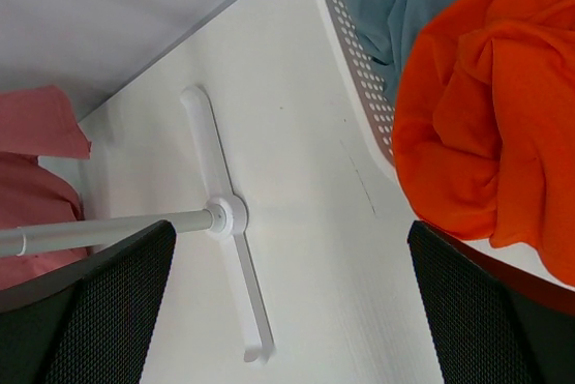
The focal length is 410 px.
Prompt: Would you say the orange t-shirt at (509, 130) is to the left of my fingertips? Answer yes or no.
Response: no

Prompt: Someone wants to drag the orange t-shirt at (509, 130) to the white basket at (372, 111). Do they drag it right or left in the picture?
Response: left

